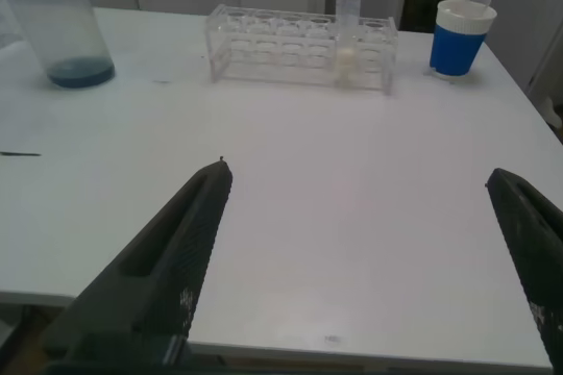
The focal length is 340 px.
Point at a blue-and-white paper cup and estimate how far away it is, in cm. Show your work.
Pixel: (466, 17)
Edges: (433, 36), (481, 42)
Apparent size = √((481 - 433)² + (42 - 36)²) = 48 px
True size ≈ 6.3 cm
Distance = focal length × true size / apparent size = 340 × 6.3 / 48 = 44.6 cm
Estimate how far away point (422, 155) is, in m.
0.359
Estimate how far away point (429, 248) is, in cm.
27.4
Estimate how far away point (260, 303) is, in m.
0.234
